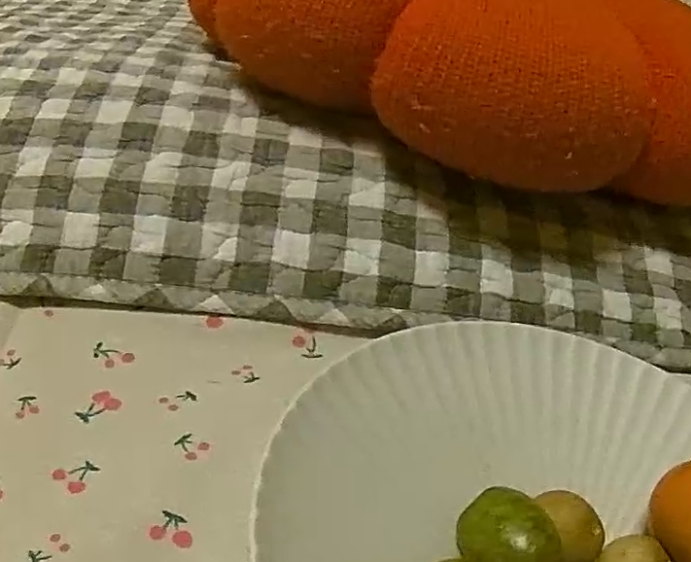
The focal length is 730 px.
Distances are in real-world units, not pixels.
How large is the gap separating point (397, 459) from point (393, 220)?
13.6 cm

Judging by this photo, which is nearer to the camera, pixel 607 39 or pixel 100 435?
pixel 100 435

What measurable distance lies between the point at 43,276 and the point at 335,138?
15.0cm

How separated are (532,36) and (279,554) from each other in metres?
0.240

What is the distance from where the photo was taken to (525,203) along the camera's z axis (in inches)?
13.97

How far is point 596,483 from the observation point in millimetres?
241

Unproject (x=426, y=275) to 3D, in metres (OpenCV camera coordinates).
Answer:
(0.035, -0.002, 0.315)

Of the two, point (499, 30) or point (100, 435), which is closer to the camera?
point (100, 435)

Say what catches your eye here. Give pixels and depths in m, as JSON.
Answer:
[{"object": "grey checked blanket", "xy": [69, 167], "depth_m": 0.305}, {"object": "big orange pumpkin cushion", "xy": [487, 60], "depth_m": 0.294}, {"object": "white fluted paper plate", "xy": [458, 381], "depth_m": 0.246}]

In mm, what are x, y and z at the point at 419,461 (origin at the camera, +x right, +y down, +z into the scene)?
(23, 56, 220)

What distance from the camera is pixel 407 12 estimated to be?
30.7cm

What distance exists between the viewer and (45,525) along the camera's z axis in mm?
207

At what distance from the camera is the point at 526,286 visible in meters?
0.322

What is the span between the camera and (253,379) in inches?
11.02

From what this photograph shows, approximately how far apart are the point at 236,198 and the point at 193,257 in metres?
0.032

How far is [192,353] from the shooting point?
28.6cm

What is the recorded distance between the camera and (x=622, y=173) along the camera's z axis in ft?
1.067

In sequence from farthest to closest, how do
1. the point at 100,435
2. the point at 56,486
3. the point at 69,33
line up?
1. the point at 69,33
2. the point at 100,435
3. the point at 56,486
